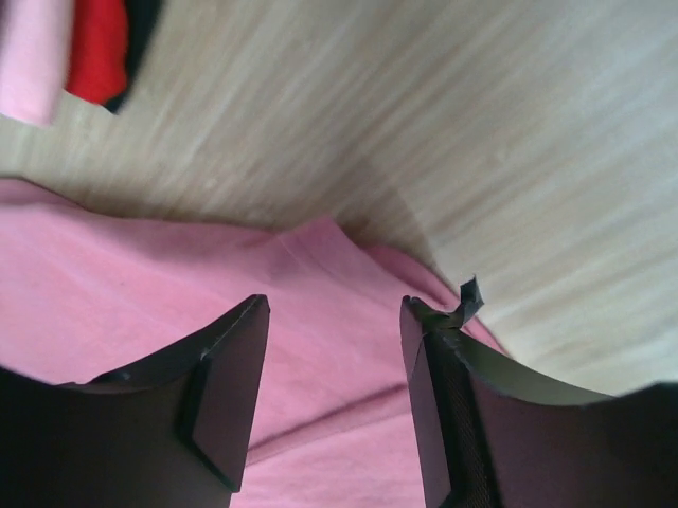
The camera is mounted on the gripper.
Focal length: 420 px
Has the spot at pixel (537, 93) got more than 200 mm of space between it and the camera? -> No.
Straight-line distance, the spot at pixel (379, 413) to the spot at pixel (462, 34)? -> 178 mm.
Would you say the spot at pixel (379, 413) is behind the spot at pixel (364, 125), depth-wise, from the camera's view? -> Yes.
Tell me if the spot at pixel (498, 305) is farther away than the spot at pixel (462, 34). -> Yes.
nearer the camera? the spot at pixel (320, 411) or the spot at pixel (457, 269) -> The spot at pixel (457, 269).
